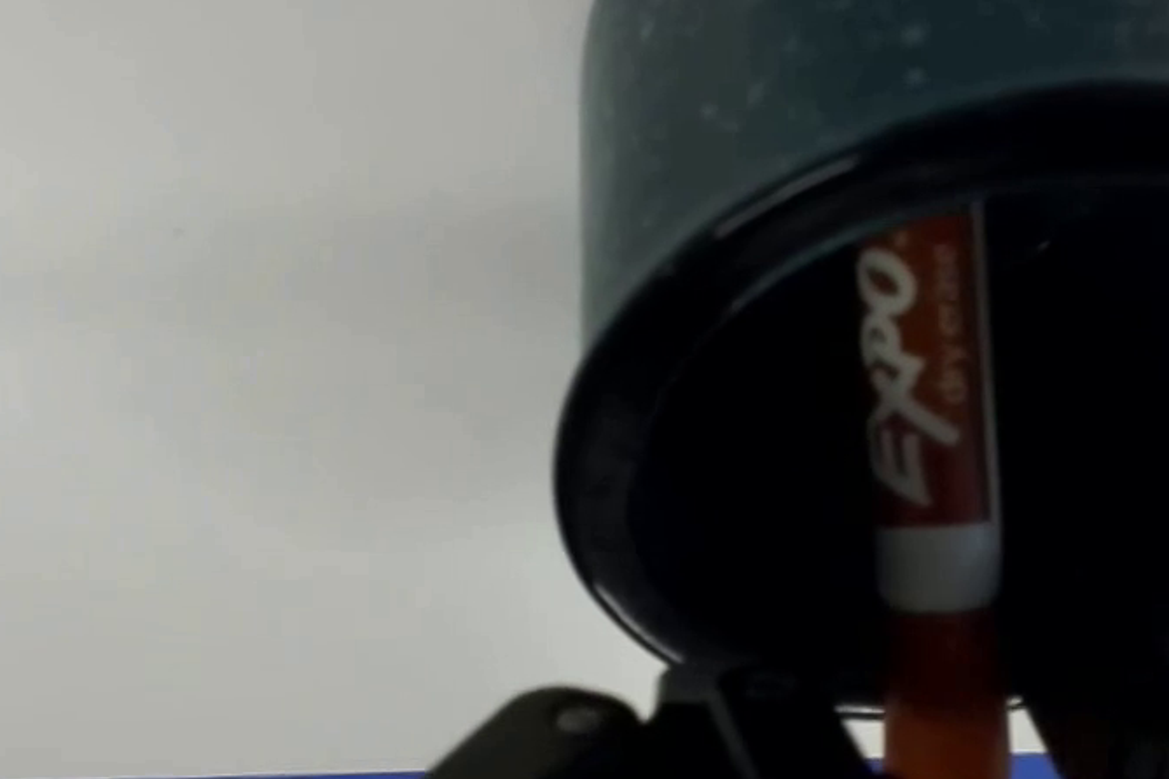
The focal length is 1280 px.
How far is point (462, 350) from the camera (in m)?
0.246
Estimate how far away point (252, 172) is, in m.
0.213
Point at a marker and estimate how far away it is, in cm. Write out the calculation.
Position in the image: (921, 266)
Endpoints: (876, 520), (996, 512)
Size in the image = √((996 − 876)² + (520 − 512)²) = 120 px
Real size ≈ 1.5 cm
Depth = focal length × real size ÷ size in the image = 1280 × 1.5 ÷ 120 = 16.0 cm
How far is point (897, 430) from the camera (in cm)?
16.4
